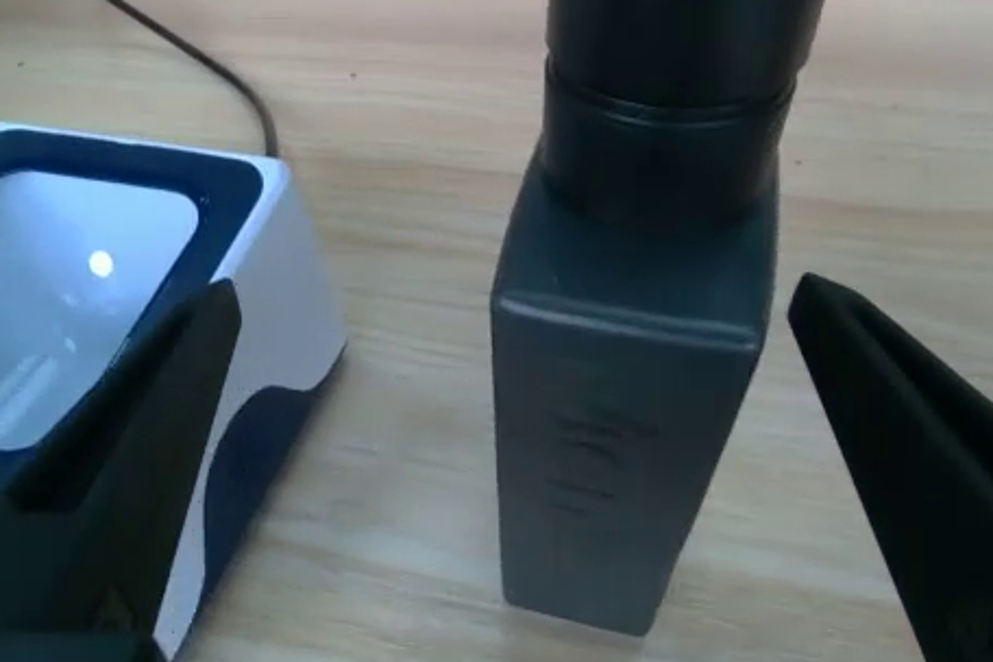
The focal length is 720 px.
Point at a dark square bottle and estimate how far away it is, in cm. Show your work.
Location: (613, 408)
Edges: (505, 241), (772, 293)
Span in the image = sqrt((772 - 505)^2 + (293 - 241)^2) = 272 px
Actual span: about 3.4 cm
Distance = focal length * actual span / span in the image = 720 * 3.4 / 272 = 9.0 cm
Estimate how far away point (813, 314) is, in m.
0.112
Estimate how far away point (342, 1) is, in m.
0.395
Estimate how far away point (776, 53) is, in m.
0.076
